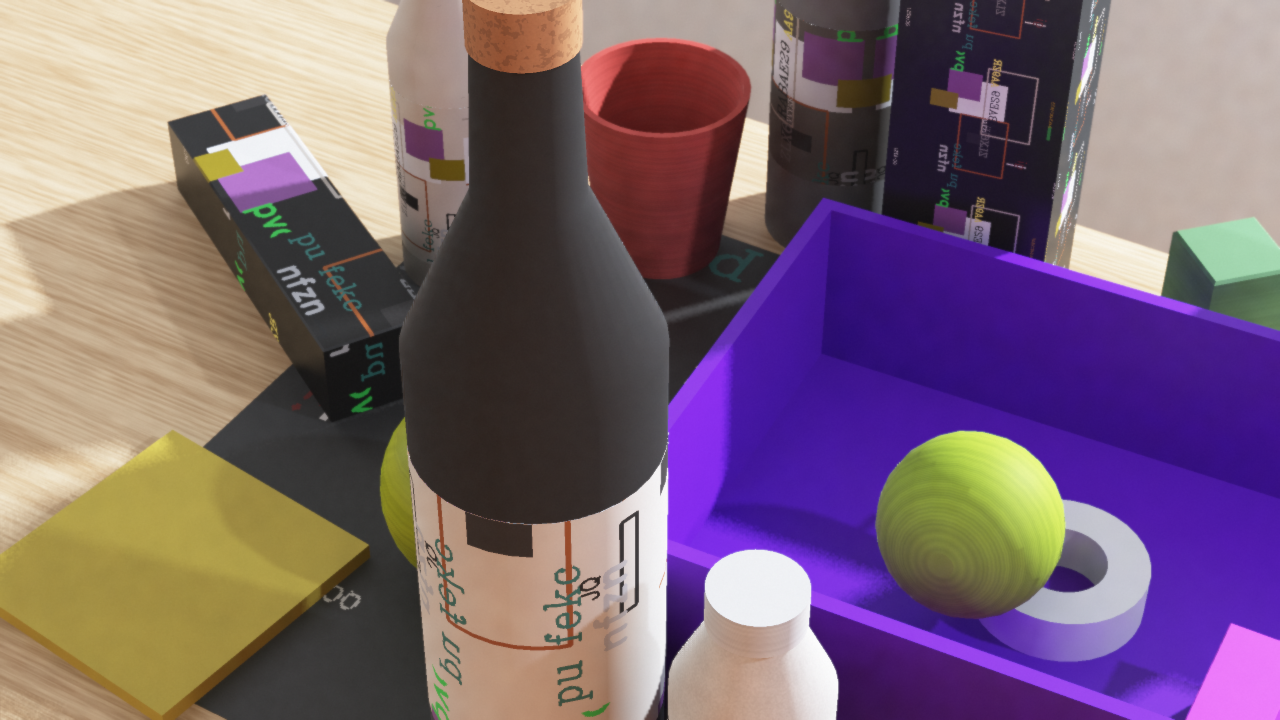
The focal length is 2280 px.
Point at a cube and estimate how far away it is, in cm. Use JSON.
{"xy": [1226, 271], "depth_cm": 90.8}
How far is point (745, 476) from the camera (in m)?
0.866
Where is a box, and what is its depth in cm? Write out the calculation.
Pixel: (296, 251)
Opposite edges: (242, 287), (355, 213)
Size in the image = √((355 - 242)² + (287 - 213)²) = 135 px
True size ≈ 5.7 cm
Depth = focal length · true size / size in the image = 2280 · 5.7 / 135 = 96.3 cm
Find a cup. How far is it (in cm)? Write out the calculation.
Pixel: (664, 171)
Opposite edges: (663, 38), (678, 276)
Size in the image = √((678 - 663)² + (276 - 38)²) = 238 px
True size ≈ 10.0 cm
Depth = focal length · true size / size in the image = 2280 · 10.0 / 238 = 95.8 cm
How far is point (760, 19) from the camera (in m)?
1.444
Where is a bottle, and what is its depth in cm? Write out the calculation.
Pixel: (536, 409)
Opposite edges: (400, 360), (668, 360)
Size in the image = 668 - 400 = 268 px
True size ≈ 7.4 cm
Depth = focal length · true size / size in the image = 2280 · 7.4 / 268 = 63.0 cm
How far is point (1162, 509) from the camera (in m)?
0.852
